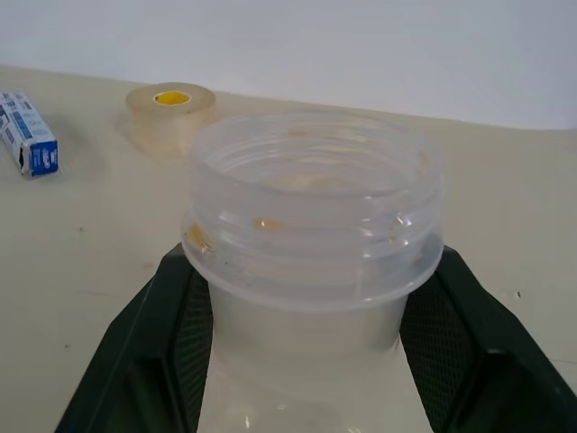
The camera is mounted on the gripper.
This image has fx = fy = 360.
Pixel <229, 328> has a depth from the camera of 75 mm.
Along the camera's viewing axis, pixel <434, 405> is 70 mm out.
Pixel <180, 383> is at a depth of 61 mm.
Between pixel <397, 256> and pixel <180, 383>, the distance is 47 mm.
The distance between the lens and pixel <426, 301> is 71 mm.
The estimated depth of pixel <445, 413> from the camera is 66 mm.
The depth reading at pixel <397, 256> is 71 mm.
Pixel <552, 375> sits 57 mm from the camera.
